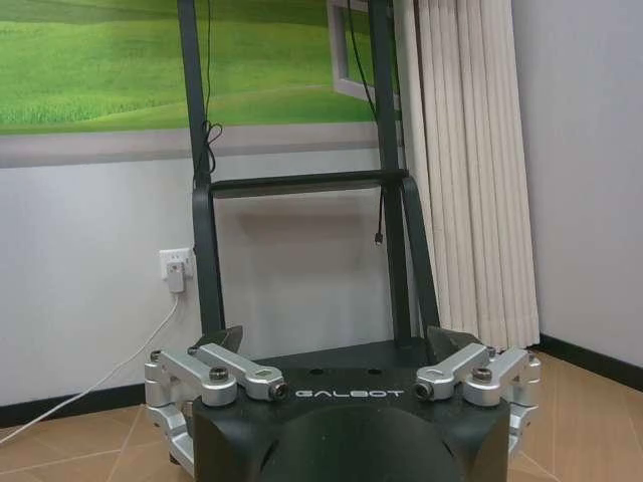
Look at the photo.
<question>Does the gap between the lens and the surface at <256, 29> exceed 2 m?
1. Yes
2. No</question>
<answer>2.</answer>
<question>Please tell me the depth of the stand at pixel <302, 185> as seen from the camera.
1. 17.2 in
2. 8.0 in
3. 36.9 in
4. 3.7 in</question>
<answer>3.</answer>
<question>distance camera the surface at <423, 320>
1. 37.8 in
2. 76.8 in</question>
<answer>1.</answer>
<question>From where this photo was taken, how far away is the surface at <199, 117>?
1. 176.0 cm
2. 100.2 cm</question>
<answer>2.</answer>
